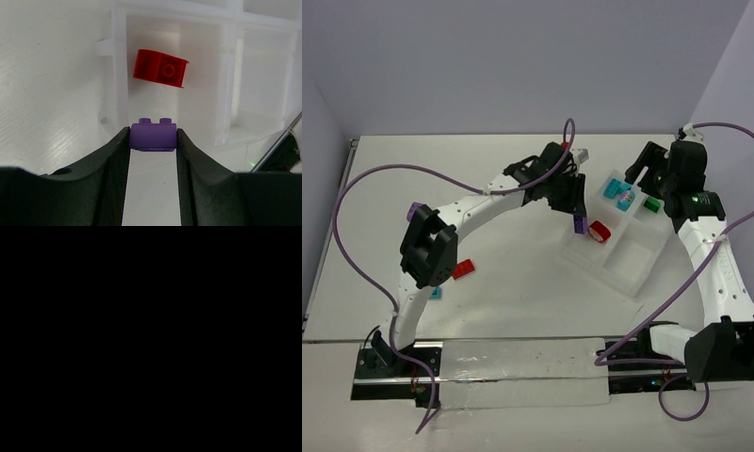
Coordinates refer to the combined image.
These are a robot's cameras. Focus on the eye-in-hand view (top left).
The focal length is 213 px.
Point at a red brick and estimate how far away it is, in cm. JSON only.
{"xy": [160, 68], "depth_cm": 22.9}
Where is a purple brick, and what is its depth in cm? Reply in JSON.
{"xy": [152, 133], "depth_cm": 13.6}
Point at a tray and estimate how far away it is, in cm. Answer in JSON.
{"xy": [118, 72], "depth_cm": 17.2}
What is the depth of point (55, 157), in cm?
23.4
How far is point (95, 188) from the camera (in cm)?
6.9
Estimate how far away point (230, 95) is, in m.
0.230
